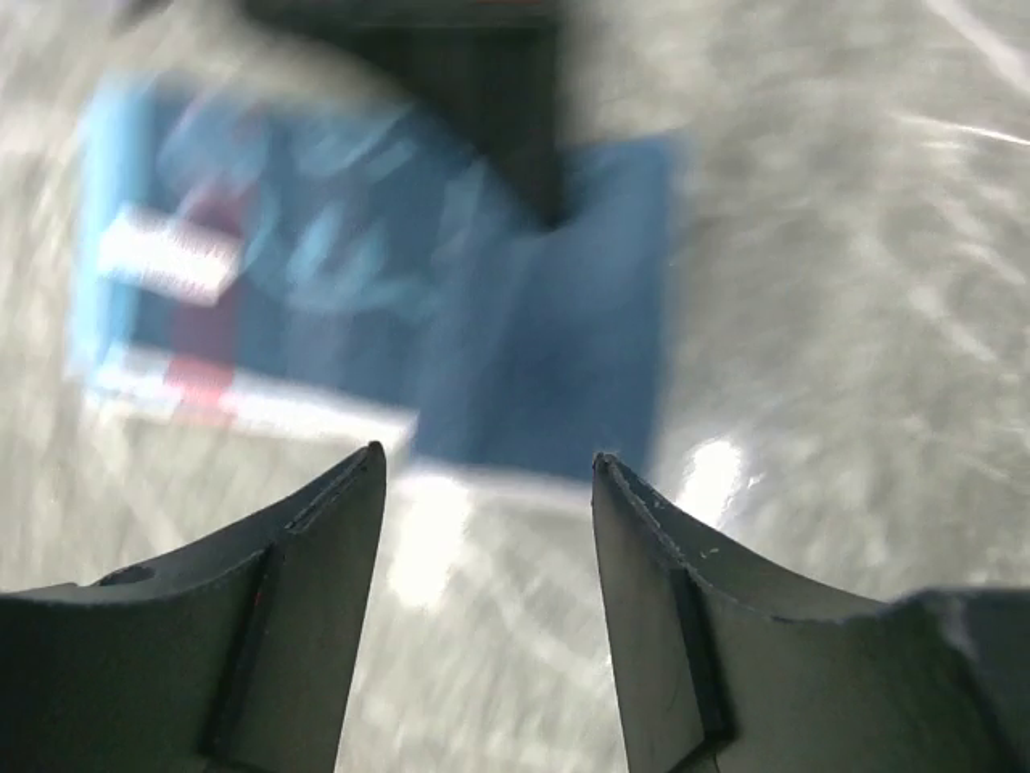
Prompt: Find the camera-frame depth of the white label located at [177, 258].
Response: Around 26.7 cm

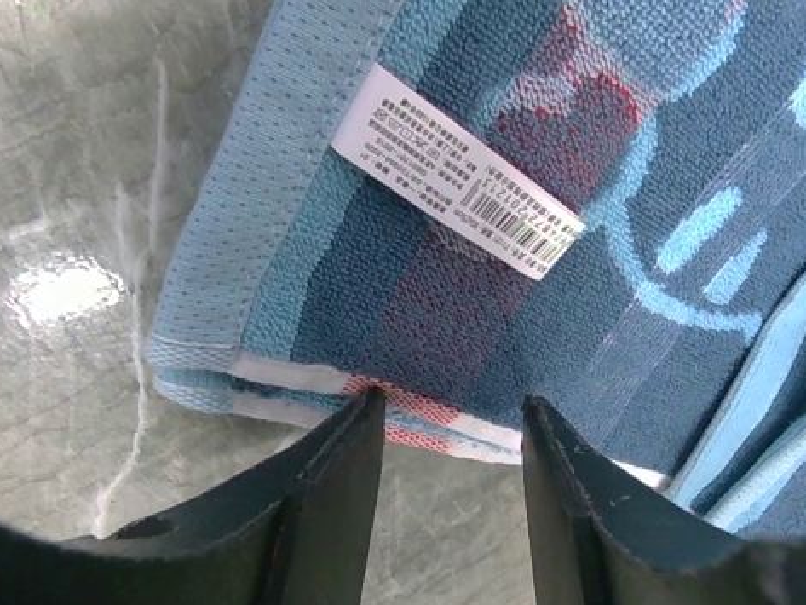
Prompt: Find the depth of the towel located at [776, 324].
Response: Around 18.0 cm

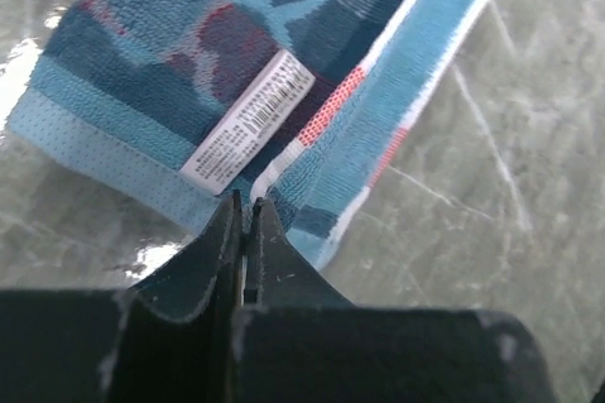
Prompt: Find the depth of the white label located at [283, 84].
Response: Around 17.8 cm

